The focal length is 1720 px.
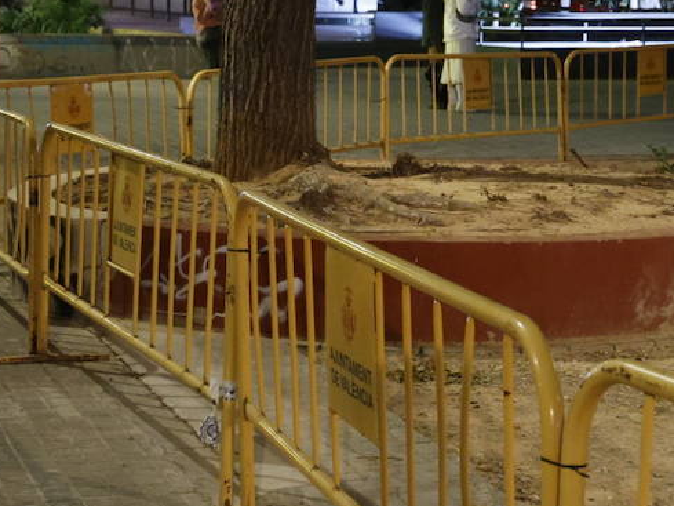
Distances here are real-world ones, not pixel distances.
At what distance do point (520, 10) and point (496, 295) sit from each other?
79.0ft

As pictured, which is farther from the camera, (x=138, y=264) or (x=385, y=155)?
(x=385, y=155)

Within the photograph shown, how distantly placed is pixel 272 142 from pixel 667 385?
673cm

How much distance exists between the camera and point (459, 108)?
18620 mm

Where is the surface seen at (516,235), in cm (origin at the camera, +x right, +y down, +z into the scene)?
(86, -9, 827)

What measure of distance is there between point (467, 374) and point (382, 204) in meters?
4.83

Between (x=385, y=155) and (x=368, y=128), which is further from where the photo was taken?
(x=368, y=128)

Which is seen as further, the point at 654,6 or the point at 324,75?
the point at 654,6

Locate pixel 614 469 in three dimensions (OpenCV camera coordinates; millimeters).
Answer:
(1034, 808, 6402)

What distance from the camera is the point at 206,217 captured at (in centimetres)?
886

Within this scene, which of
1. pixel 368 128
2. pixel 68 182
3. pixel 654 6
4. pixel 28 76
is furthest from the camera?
pixel 654 6

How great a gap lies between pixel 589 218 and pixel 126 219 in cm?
305

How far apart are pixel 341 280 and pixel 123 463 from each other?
6.54 feet

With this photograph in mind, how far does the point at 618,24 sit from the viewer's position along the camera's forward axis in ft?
101

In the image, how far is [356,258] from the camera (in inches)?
180

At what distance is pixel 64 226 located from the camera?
8.18 metres

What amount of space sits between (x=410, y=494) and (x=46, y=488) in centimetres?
198

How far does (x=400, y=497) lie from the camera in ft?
19.7

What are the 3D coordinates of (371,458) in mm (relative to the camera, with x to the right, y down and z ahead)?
(108, 639, 5343)

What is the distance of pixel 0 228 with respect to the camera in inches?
393

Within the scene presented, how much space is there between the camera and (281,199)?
908 centimetres

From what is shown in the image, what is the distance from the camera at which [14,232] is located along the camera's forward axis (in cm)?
909

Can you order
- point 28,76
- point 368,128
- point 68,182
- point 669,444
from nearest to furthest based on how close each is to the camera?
point 669,444 → point 68,182 → point 368,128 → point 28,76
